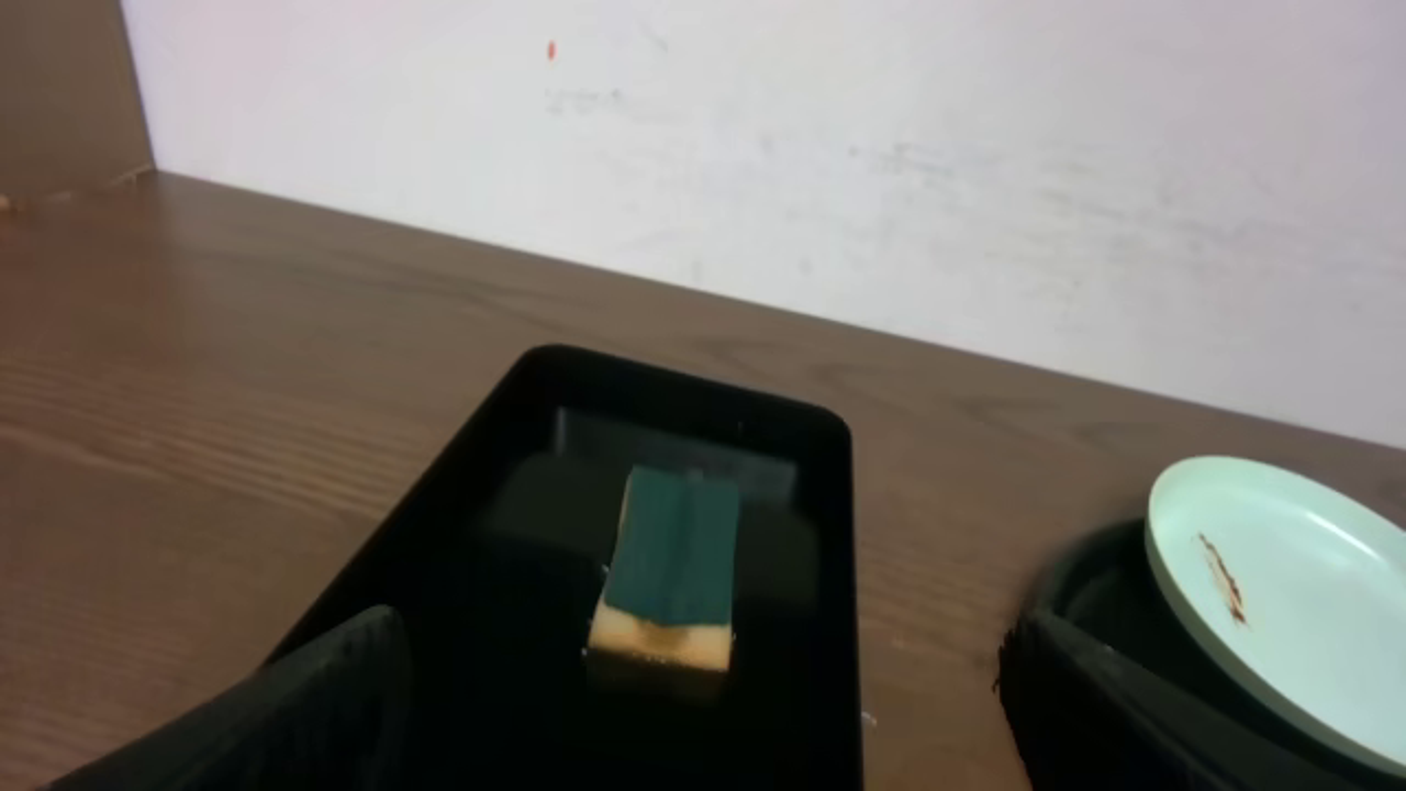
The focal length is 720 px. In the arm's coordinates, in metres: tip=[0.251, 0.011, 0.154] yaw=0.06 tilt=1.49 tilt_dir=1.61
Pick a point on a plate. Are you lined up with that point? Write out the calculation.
Plate: pixel (1277, 556)
Going straight down, the gripper lands: below the image
Error right in the image ≈ 0.351 m
Error up in the image ≈ 0.227 m
Image right, in the arm's axes = (cos(yaw), sin(yaw)) = (cos(0.06), sin(0.06)) = (0.998, 0.060)
Image up, in the arm's axes = (-sin(yaw), cos(yaw)) = (-0.060, 0.998)
Move = error right × image right + error up × image up = 0.351 × (0.998, 0.060) + 0.227 × (-0.060, 0.998) = (0.337, 0.248) m
Goal = tip + move = (0.251, 0.011) + (0.337, 0.248) = (0.588, 0.259) m
Length of the move = √(0.337² + 0.248²) = 0.418 m
Lined up (within 0.02 m)? 0.418 ≥ 0.02, so no
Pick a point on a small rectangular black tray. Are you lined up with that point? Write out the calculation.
Small rectangular black tray: pixel (486, 556)
Going straight down, the gripper lands: below the image
Error right in the image ≈ -0.068 m
Error up in the image ≈ 0.172 m
Image right, in the arm's axes = (cos(yaw), sin(yaw)) = (cos(0.06), sin(0.06)) = (0.998, 0.060)
Image up, in the arm's axes = (-sin(yaw), cos(yaw)) = (-0.060, 0.998)
Move = error right × image right + error up × image up = -0.068 × (0.998, 0.060) + 0.172 × (-0.060, 0.998) = (-0.078, 0.168) m
Goal = tip + move = (0.251, 0.011) + (-0.078, 0.168) = (0.173, 0.179) m
Length of the move = √((-0.078)² + 0.168²) = 0.185 m
Lined up (within 0.02 m)? 0.185 ≥ 0.02, so no
